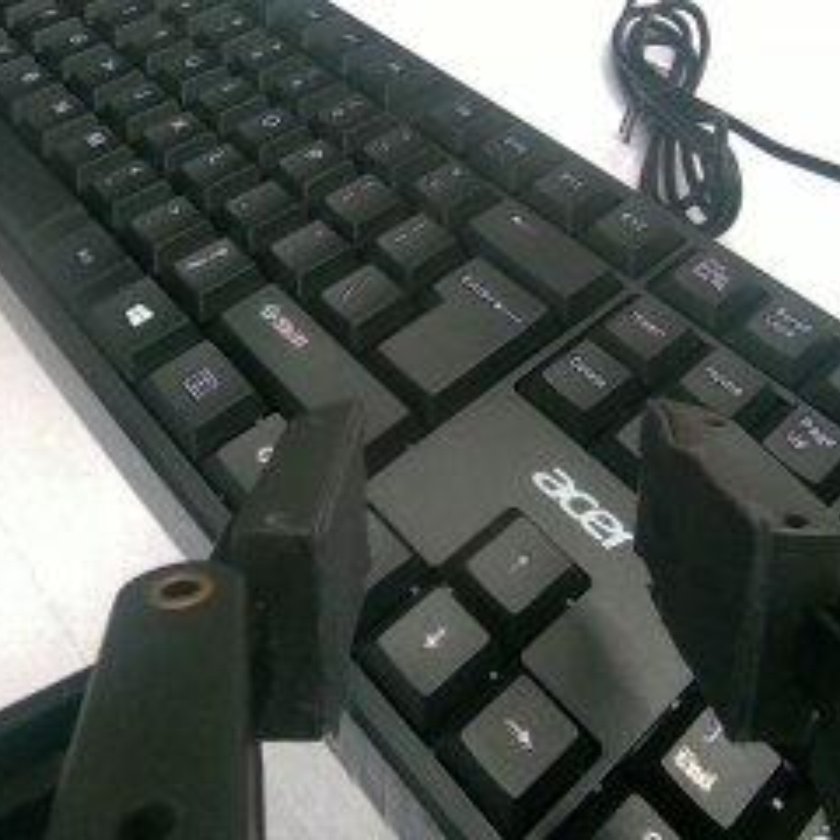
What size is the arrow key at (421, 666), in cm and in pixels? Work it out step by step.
Actual span: about 1.7 cm
Edges: (390, 693), (475, 620)
Apparent span = sqrt((475 - 390)^2 + (693 - 620)^2) = 112 px
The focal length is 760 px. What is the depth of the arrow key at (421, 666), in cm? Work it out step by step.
Depth = focal length * actual span / apparent span = 760 * 1.7 / 112 = 11.5 cm
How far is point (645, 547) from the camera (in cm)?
9.9
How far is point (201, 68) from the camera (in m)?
0.209
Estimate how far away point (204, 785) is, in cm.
4.9
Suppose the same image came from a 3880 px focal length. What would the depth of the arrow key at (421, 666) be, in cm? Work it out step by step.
Depth = focal length * actual span / apparent span = 3880 * 1.7 / 112 = 58.9 cm
